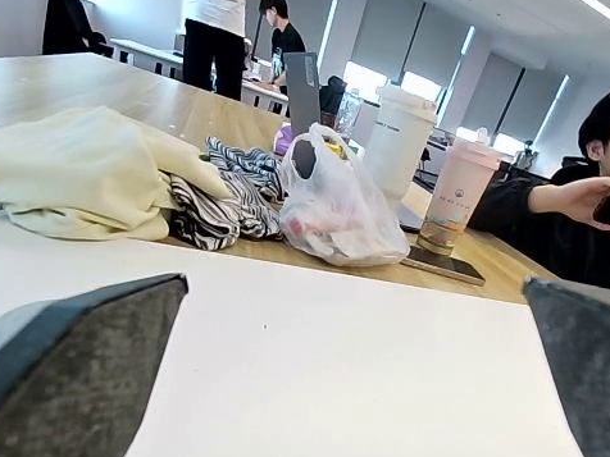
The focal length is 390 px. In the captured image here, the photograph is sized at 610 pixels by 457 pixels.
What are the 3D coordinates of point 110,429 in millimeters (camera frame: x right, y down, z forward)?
(-34, 35, 70)

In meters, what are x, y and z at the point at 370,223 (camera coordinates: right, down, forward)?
(0.082, -0.006, 0.474)

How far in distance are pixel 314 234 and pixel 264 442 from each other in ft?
0.928

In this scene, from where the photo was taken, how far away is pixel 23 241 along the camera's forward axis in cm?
30.4

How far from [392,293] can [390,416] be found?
17.2 centimetres

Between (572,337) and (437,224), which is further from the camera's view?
(437,224)

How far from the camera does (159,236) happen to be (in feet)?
1.227

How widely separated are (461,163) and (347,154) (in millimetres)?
209

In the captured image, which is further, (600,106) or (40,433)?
(600,106)

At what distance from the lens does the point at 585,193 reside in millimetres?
674

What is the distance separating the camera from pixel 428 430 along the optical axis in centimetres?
23.6

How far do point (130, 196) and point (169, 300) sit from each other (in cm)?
29.0

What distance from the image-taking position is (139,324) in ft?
0.252

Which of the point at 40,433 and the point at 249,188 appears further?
the point at 249,188

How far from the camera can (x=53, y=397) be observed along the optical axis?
5.7 centimetres

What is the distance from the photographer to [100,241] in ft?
1.092

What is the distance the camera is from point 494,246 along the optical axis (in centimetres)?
78.8

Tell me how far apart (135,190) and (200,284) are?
0.106m

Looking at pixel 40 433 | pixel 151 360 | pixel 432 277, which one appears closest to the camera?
pixel 40 433

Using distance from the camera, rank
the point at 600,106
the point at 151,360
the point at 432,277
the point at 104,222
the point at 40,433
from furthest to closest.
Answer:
the point at 600,106, the point at 432,277, the point at 104,222, the point at 151,360, the point at 40,433

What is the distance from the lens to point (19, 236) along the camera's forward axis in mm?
308

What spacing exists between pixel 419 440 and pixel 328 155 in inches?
13.36

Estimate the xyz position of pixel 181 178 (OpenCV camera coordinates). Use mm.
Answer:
(-117, -47, 389)
